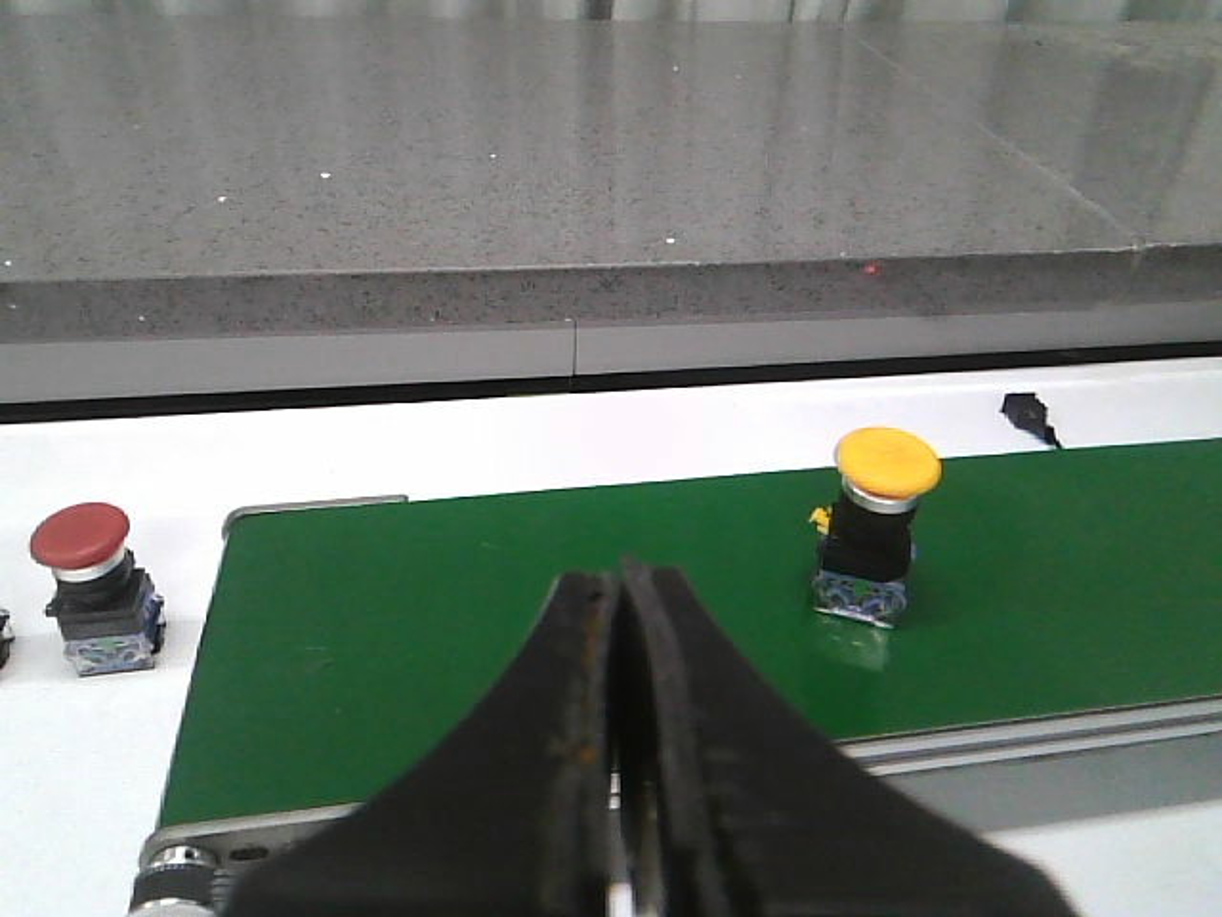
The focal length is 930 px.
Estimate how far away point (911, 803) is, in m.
0.068
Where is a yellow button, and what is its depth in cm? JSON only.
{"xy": [888, 463], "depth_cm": 34.9}
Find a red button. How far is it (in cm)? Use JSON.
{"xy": [83, 535], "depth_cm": 39.8}
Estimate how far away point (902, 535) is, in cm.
35.5
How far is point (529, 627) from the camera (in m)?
0.370
